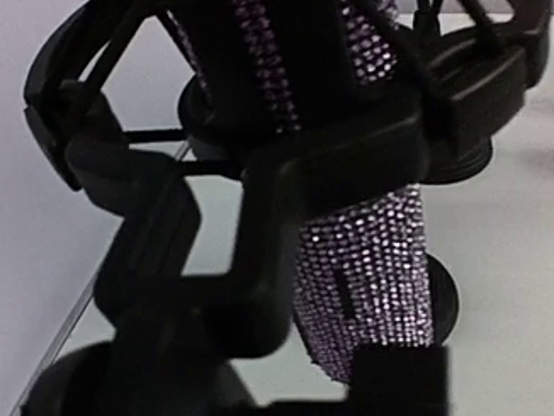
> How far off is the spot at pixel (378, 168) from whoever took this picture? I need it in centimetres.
7.2 centimetres
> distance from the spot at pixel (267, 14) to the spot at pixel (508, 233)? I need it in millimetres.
435 millimetres
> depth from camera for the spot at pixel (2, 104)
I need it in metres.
0.456 metres
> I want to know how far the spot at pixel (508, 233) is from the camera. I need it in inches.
18.2 inches
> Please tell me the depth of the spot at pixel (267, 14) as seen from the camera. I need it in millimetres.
78 millimetres
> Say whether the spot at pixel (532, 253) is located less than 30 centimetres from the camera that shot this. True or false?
false
